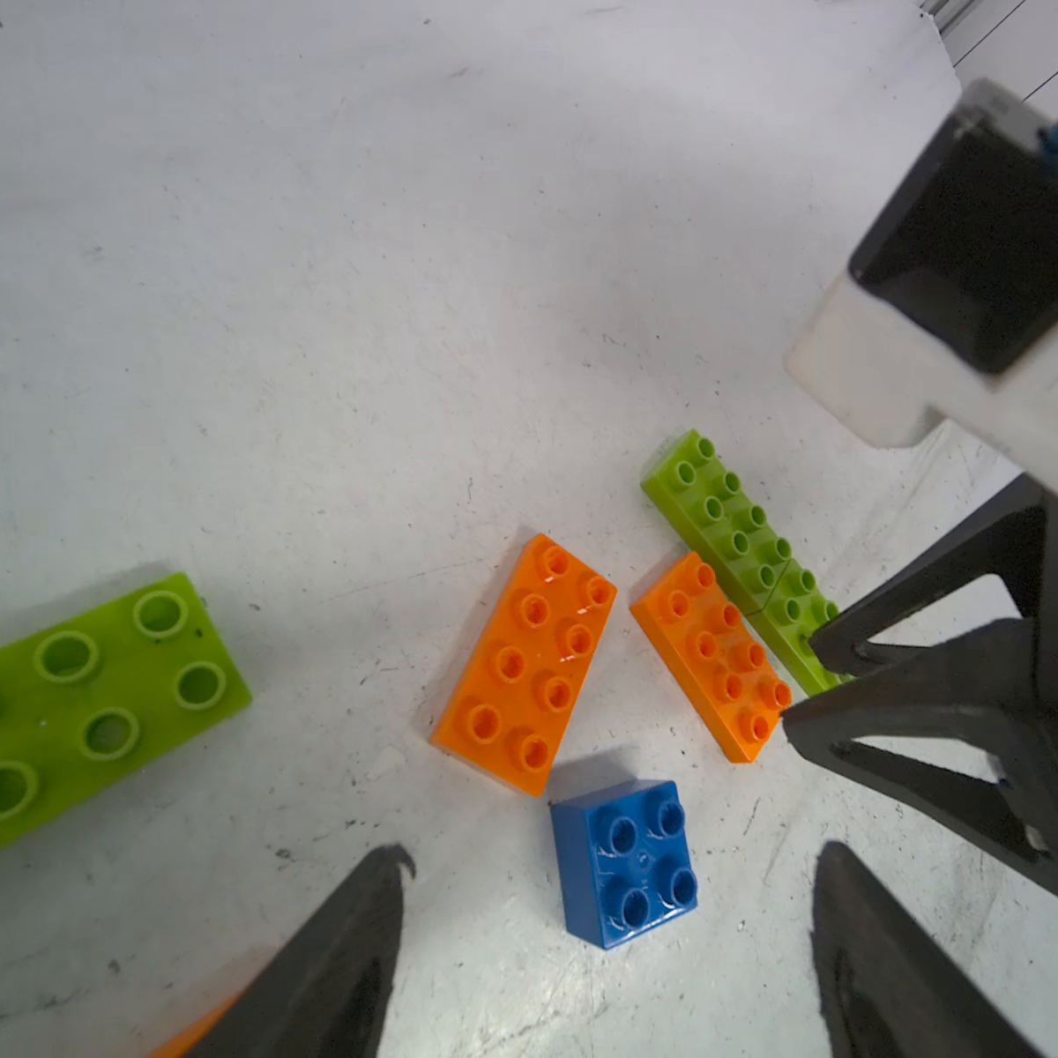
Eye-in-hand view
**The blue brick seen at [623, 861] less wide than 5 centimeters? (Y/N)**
Y

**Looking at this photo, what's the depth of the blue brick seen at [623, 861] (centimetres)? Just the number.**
15.5

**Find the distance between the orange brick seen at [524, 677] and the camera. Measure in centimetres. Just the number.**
16.2

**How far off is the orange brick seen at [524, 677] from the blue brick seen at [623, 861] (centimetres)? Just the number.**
5.1

